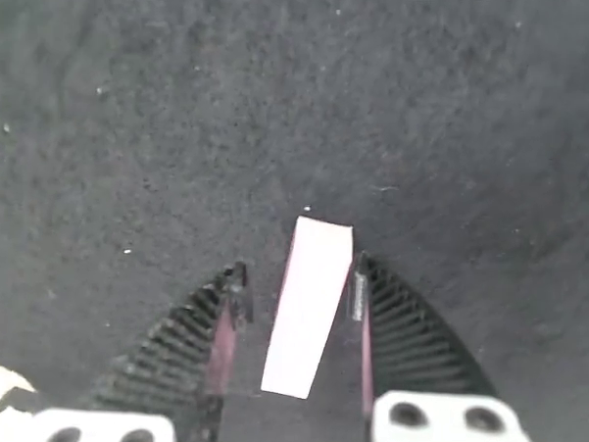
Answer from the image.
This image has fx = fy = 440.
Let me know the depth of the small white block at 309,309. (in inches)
5.1in

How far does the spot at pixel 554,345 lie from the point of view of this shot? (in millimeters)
146mm

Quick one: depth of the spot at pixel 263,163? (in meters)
0.122m

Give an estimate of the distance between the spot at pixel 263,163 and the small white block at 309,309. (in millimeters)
44mm

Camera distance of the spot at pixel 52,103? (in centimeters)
11.9cm

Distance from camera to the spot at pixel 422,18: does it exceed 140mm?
no

